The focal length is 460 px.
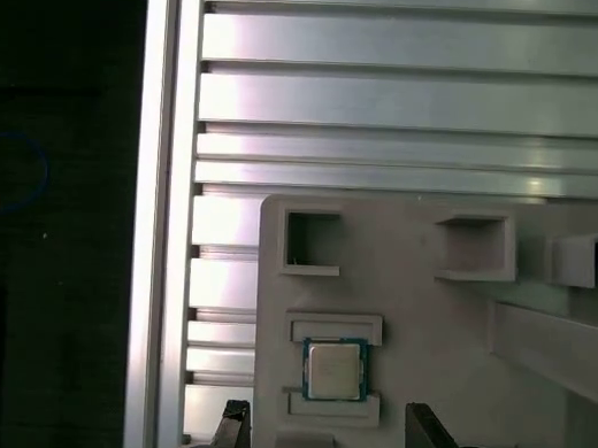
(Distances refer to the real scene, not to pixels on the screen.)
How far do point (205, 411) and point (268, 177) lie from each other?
15.3 cm

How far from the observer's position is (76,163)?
1.160 m

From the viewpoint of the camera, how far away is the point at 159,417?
11.18 inches

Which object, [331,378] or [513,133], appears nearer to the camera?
[331,378]

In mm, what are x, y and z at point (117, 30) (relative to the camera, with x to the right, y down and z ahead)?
(-466, -498, 1178)

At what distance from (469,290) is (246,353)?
0.144m

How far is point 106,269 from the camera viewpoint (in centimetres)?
114.0

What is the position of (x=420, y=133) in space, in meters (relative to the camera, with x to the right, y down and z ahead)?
(0.077, -0.058, 0.291)

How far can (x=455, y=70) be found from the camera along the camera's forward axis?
0.293 meters

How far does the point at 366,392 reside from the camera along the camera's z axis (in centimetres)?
26.5

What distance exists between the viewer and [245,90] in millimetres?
294

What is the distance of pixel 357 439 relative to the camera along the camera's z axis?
0.272 m

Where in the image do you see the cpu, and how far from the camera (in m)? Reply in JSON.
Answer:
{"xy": [335, 368], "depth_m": 0.261}

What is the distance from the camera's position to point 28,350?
3.705 ft

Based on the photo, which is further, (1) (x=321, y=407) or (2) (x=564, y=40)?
(2) (x=564, y=40)

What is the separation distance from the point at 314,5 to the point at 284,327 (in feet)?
0.677

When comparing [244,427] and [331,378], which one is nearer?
[244,427]

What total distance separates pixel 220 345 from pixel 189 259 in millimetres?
58
